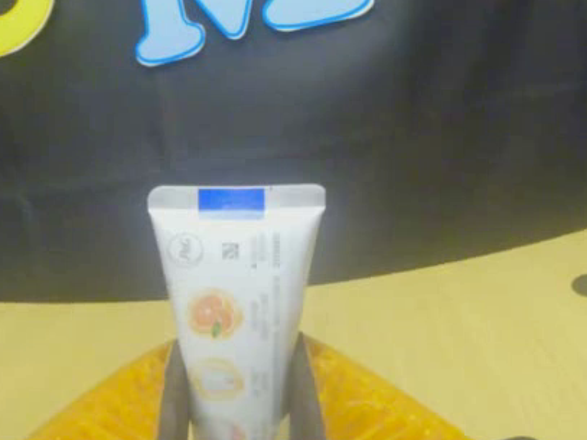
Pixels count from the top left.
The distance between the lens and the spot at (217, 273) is 11.5 cm.
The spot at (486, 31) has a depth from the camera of 55.0 cm.
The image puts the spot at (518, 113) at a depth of 58.9 cm.
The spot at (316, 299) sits 56.6 cm from the camera.
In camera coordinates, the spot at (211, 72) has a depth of 59.9 cm.
